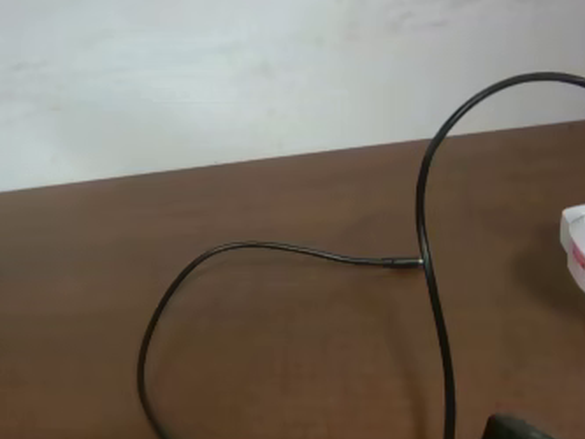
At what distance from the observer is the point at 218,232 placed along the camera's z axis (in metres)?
0.510

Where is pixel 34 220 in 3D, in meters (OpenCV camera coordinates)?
(-0.283, 0.001, 0.590)

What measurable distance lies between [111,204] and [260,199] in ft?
0.547

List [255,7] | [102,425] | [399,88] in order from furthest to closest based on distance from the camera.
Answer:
[399,88] → [255,7] → [102,425]

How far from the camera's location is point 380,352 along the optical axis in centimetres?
35.4

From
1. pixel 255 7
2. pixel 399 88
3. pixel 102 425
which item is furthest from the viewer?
pixel 399 88

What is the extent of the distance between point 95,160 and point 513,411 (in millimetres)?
513

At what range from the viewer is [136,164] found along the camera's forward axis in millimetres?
649

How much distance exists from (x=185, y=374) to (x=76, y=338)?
0.103m

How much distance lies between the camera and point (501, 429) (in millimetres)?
93

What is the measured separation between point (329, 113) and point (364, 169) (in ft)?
0.252

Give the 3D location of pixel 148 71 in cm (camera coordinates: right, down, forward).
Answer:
(-15.4, -15.8, 59.3)

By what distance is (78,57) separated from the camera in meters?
0.588

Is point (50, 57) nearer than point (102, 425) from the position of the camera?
No

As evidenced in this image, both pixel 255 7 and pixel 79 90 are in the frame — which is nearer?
pixel 255 7

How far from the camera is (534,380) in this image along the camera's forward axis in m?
0.323

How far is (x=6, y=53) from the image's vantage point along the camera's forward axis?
23.12 inches

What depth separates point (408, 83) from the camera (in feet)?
1.942

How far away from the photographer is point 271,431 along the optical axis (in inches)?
12.19

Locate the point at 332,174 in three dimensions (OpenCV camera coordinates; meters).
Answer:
(0.037, -0.044, 0.578)

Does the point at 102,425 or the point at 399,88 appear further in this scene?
the point at 399,88

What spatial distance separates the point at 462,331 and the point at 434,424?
76mm

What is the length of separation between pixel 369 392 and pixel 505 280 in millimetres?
134
